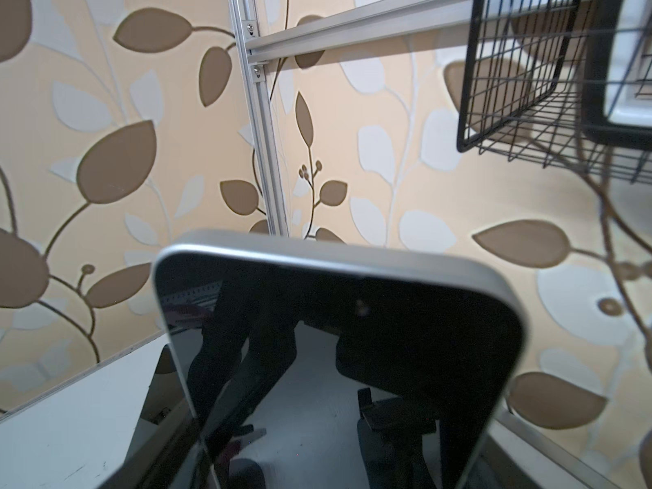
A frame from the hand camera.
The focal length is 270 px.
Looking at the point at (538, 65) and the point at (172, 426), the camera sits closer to the point at (172, 426).
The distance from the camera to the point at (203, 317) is 5.7 cm.
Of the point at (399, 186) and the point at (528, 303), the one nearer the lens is the point at (528, 303).
